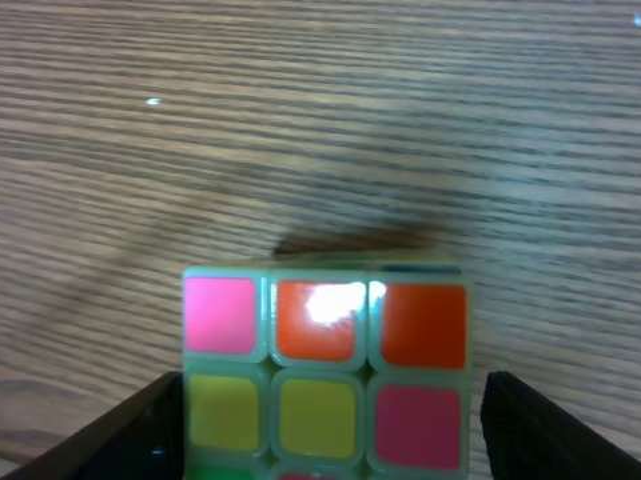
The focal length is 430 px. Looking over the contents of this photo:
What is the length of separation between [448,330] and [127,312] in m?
0.121

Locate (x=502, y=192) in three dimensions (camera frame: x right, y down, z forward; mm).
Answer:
(53, -14, 125)

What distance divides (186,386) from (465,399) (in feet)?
0.175

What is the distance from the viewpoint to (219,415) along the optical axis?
85mm

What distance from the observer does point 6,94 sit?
0.165m

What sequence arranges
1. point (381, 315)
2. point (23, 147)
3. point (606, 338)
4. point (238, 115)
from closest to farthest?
point (381, 315) → point (606, 338) → point (238, 115) → point (23, 147)

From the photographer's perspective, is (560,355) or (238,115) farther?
(238,115)

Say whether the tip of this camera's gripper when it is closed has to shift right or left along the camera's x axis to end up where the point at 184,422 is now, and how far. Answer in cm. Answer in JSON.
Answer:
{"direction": "left", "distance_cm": 2.9}

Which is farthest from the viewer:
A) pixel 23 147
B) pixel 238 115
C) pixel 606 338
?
pixel 23 147

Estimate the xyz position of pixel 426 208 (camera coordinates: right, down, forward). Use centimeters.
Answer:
(3.2, -0.9, 13.0)

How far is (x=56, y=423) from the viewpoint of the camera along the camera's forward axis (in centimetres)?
16.3

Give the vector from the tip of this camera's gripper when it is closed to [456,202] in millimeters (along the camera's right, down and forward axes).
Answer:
(38, -46, 33)

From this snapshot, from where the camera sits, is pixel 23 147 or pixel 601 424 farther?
pixel 23 147

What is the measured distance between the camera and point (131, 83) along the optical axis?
152mm

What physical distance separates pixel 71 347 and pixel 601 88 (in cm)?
19.4

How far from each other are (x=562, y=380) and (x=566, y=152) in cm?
6.6

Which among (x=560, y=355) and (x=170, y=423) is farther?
(x=560, y=355)

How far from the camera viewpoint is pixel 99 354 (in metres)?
0.158

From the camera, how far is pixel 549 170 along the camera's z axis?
122mm

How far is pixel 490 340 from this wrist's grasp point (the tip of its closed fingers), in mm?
58

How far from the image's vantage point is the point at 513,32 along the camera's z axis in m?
0.123

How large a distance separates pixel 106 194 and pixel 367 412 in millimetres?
124

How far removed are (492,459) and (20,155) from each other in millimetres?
184

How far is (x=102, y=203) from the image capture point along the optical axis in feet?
0.513

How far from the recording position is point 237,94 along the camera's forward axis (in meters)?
0.143

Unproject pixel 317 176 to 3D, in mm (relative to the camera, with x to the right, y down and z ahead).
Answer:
(-1, -20, 138)

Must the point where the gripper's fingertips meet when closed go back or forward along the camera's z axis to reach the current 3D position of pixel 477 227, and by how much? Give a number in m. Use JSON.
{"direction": "forward", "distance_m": 0.032}
